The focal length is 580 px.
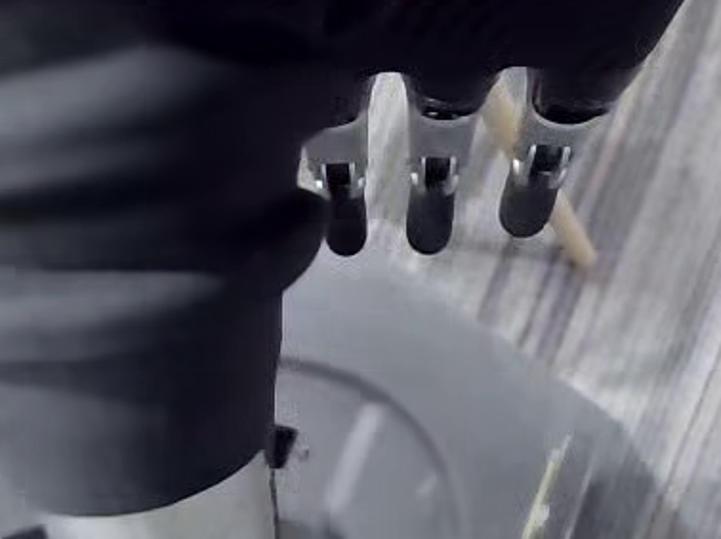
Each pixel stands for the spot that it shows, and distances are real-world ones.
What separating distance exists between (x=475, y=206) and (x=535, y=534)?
39.2cm

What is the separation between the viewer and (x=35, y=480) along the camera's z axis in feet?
0.216

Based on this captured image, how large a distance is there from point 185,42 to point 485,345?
0.262m

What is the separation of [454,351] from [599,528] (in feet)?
1.115

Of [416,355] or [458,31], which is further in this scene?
[416,355]

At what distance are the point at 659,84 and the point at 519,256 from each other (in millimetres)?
217

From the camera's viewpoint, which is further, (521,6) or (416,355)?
(416,355)

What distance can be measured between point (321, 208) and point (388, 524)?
0.225 metres

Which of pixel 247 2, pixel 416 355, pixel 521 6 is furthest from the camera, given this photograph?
pixel 416 355

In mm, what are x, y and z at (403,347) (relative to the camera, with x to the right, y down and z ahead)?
(18, 32, 234)

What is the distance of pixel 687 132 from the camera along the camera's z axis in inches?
22.97

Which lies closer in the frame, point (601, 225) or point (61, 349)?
point (61, 349)

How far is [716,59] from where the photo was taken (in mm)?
595

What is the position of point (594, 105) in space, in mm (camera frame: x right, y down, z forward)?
(43, -29, 110)

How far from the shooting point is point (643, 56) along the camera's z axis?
0.086 metres

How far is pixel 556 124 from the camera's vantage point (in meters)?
0.120

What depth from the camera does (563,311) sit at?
581 millimetres

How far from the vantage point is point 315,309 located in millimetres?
192

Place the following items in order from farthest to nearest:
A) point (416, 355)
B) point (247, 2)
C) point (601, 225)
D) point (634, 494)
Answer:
point (601, 225), point (634, 494), point (416, 355), point (247, 2)

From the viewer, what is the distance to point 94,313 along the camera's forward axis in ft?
0.166

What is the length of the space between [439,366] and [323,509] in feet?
0.270

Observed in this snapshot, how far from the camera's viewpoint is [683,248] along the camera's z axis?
0.542m

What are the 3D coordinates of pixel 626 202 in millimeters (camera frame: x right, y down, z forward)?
(268, -65, 591)
